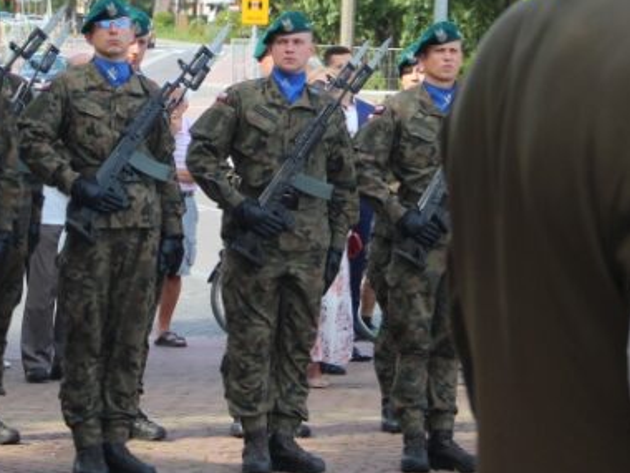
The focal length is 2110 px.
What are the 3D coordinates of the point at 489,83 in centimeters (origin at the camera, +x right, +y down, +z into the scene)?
(21, -18, 250)

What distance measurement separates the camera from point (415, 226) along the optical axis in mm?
10572

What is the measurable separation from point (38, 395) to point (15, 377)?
939mm

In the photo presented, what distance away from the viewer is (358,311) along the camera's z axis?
15231mm

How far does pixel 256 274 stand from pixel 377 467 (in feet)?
3.69

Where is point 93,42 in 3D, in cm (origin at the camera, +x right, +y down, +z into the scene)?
(-108, -95, 1024)

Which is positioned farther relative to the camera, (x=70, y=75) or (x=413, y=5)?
(x=413, y=5)

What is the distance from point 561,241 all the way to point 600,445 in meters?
0.23

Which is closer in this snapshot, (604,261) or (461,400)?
(604,261)

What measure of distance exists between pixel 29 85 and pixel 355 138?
7.88 feet

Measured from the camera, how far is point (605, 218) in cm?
225

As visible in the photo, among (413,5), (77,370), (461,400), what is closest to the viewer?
(77,370)

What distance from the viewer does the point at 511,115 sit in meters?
2.40

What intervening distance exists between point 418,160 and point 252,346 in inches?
56.4

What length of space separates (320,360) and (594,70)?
1182cm

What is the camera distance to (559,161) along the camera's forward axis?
2.28 meters

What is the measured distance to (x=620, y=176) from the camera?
222 cm

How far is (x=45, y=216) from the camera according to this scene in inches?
555

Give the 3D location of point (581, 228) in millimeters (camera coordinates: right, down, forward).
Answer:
(286, -9, 2275)

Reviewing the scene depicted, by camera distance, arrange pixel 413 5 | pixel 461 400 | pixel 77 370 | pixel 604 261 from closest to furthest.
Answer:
pixel 604 261, pixel 77 370, pixel 461 400, pixel 413 5

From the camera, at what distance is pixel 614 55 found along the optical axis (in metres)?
2.27

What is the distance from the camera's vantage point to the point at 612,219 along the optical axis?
2.24m

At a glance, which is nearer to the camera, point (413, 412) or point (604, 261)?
point (604, 261)
